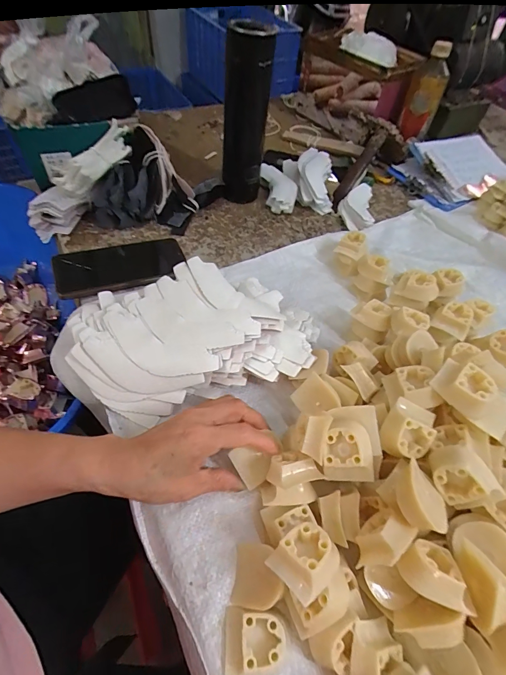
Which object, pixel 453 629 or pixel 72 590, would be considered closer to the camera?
pixel 453 629

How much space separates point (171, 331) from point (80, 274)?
0.254 m

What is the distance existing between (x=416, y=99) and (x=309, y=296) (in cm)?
54.2

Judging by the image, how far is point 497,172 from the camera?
73.6 centimetres

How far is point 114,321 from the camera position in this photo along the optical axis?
0.343m

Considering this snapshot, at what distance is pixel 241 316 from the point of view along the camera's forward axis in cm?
34.3

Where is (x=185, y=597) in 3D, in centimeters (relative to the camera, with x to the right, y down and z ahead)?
(-5.0, 19.5, 25.6)

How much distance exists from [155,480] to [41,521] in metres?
0.264

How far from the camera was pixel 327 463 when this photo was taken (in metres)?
0.269

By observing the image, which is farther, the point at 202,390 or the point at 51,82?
the point at 51,82

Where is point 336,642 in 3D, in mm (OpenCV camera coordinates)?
(55, 200, 225)

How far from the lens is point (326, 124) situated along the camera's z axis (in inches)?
34.47

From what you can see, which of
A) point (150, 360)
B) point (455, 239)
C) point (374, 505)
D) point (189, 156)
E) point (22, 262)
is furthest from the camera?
point (22, 262)

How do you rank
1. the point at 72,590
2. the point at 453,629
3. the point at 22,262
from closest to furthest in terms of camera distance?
the point at 453,629 → the point at 72,590 → the point at 22,262

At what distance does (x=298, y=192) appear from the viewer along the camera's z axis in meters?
0.599

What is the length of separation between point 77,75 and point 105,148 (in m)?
0.116

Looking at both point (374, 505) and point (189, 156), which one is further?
point (189, 156)

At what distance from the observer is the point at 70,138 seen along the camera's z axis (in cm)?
49.1

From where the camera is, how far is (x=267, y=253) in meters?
0.503

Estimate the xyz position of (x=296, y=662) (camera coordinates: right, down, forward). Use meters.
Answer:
(0.030, 0.226, 0.238)

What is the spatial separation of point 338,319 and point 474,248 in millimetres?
282

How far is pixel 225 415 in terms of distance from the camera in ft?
0.960

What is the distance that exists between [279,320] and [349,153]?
1.822 feet
